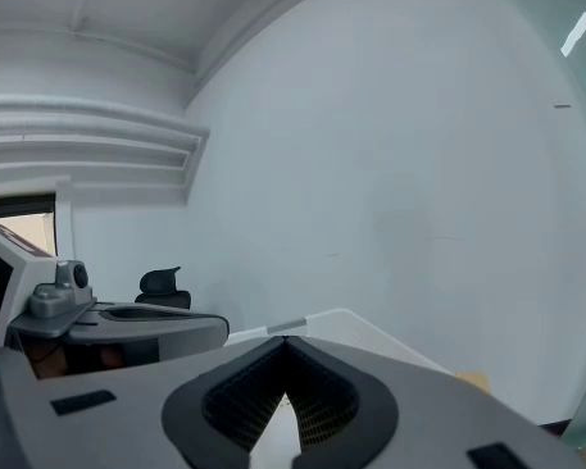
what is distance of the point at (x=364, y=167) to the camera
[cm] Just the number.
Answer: 71.6
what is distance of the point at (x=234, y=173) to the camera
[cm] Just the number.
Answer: 114.3
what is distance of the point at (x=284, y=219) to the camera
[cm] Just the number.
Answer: 96.2
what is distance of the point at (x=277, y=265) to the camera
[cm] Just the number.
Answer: 101.6
